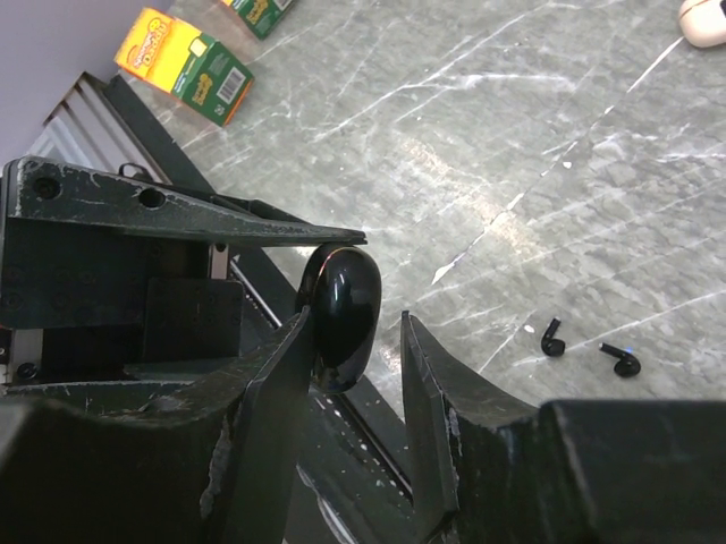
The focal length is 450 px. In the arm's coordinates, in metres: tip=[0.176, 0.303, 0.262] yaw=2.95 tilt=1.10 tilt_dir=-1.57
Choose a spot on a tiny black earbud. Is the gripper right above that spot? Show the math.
Tiny black earbud: at (553, 346)
Spot straight below the gripper: (355, 324)
Gap right in the image: about 0.064 m
Gap up in the image: about -0.004 m
Image right, in the arm's axes = (cos(yaw), sin(yaw)) = (cos(2.95), sin(2.95)) = (-0.982, 0.190)
Image up, in the arm's axes = (-sin(yaw), cos(yaw)) = (-0.190, -0.982)
Move = gap right * image right + gap up * image up = 0.064 * (-0.982, 0.190) + (-0.004) * (-0.190, -0.982) = (-0.062, 0.016) m
Goal = tip + move = (0.176, 0.303) + (-0.062, 0.016) = (0.114, 0.319) m
Distance to move = sqrt((-0.062)^2 + 0.016^2) = 0.064 m
Lined up (within 0.02 m)? 0.064 >= 0.02, so no
